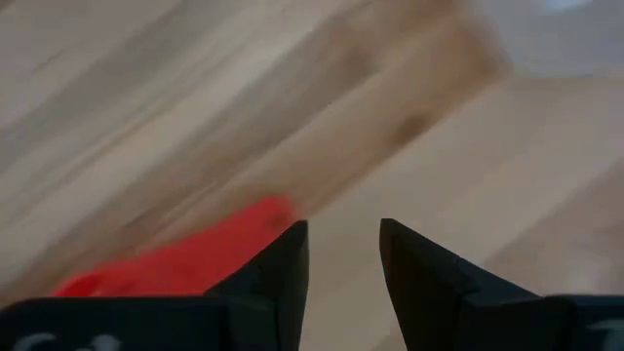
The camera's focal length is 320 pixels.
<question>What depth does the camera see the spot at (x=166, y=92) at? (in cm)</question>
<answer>Roughly 17cm</answer>
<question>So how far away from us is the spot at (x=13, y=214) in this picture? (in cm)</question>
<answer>Roughly 17cm</answer>
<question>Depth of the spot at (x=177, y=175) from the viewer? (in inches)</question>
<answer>Roughly 7in</answer>
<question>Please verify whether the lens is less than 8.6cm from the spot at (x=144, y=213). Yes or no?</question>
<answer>No</answer>
